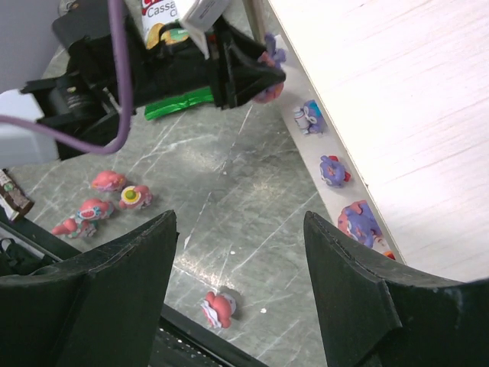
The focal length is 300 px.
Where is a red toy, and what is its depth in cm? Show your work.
Position in the image: (219, 307)
Edge pixels: (202, 303), (231, 314)
Span in the image = √((231 - 202)² + (314 - 303)²) = 31 px
Real span ≈ 4.8 cm
Distance = focal length · real span / span in the image = 300 · 4.8 / 31 = 46.5 cm
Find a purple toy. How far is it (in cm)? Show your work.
Position in the image: (335, 175)
Edge pixels: (321, 157), (343, 185)
Span in the image = √((343 - 321)² + (185 - 157)²) = 36 px
Real span ≈ 4.8 cm
Distance = focal length · real span / span in the image = 300 · 4.8 / 36 = 40.0 cm
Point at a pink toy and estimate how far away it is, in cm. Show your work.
Position in the image: (134, 196)
Edge pixels: (120, 197), (152, 196)
Span in the image = √((152 - 120)² + (197 - 196)²) = 32 px
Real span ≈ 5.8 cm
Distance = focal length · real span / span in the image = 300 · 5.8 / 32 = 54.4 cm
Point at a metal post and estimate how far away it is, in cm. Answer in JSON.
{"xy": [257, 17], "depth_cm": 41.8}
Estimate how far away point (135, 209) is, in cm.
57.6
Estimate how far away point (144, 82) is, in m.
0.33
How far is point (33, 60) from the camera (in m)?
0.69
